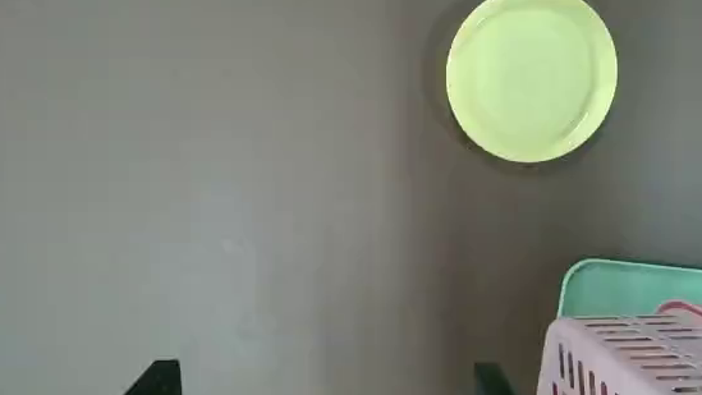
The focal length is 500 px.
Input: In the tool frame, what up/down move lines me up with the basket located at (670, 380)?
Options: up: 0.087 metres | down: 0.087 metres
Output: down: 0.087 metres
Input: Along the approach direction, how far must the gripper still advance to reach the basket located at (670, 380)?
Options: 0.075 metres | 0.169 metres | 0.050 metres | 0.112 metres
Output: 0.169 metres
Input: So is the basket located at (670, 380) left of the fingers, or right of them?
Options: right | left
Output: right
